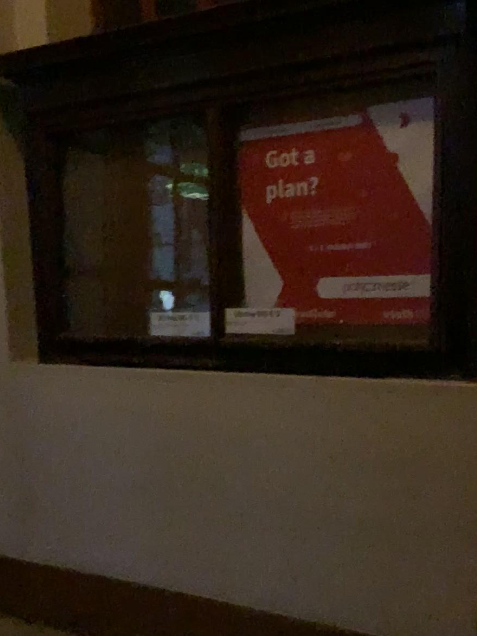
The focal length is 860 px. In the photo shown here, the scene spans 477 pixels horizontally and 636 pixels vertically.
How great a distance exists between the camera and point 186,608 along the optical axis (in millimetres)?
2832

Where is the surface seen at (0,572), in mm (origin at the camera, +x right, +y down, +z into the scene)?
(-918, 980, 3284)

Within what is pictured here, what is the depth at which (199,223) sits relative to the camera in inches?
112

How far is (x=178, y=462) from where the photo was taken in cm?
282

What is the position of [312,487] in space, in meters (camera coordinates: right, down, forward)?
(0.22, 0.51, 2.55)

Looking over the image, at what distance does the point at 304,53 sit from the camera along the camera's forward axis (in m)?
2.49

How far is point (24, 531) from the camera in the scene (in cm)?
325

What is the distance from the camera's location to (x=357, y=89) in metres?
2.45

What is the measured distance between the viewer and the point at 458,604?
2.32 m

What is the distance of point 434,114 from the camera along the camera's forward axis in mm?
2340

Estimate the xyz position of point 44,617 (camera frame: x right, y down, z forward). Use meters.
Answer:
(-0.71, 1.10, 3.14)

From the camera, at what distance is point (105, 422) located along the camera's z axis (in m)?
2.98
